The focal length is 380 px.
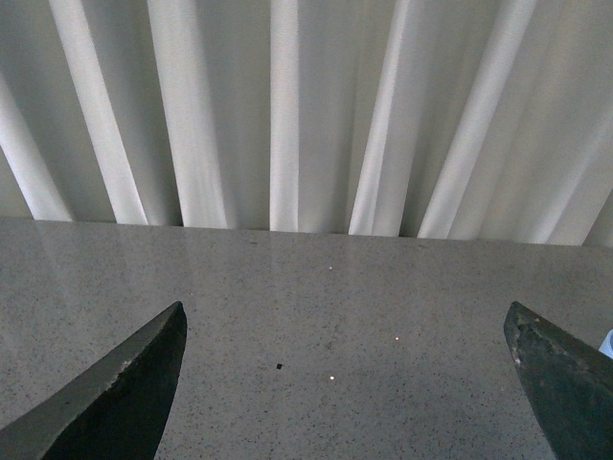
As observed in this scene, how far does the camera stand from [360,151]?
0.59 meters

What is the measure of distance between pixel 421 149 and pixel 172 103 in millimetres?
376

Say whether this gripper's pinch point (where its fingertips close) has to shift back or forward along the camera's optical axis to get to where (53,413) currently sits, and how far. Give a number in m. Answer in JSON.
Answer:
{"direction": "back", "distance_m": 0.040}

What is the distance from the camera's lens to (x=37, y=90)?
57.3cm

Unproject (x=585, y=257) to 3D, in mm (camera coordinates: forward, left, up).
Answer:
(621, -459, -35)

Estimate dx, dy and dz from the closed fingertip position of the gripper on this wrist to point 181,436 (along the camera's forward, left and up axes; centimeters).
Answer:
(24.9, 12.4, -16.4)

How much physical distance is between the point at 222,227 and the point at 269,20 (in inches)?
12.99

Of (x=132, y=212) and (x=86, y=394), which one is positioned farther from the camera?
(x=132, y=212)

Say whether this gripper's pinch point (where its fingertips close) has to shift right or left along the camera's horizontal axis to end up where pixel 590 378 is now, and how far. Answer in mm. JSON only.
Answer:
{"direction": "right", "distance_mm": 46}

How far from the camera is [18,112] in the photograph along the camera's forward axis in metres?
0.57

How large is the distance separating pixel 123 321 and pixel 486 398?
0.43 metres

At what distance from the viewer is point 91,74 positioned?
0.51m

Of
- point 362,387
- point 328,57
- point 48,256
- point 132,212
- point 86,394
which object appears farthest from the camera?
point 132,212

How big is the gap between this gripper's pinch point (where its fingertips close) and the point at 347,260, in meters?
0.50

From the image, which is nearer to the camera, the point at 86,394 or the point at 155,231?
the point at 86,394

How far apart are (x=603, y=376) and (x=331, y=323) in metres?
0.42

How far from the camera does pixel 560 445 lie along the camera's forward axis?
81mm

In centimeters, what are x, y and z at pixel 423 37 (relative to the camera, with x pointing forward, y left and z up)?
(46.4, -14.4, 24.2)

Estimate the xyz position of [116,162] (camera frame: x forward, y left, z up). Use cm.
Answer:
(59.6, 29.8, 11.5)

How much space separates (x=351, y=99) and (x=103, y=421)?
21.87 inches

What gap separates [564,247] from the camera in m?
0.64

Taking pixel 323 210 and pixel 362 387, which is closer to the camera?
pixel 362 387

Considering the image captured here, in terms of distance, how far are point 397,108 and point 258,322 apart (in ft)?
1.10

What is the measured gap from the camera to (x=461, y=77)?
53.4cm

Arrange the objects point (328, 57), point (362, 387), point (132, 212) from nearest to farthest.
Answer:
point (362, 387)
point (328, 57)
point (132, 212)

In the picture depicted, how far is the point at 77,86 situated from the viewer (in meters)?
0.54

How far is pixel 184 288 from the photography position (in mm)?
530
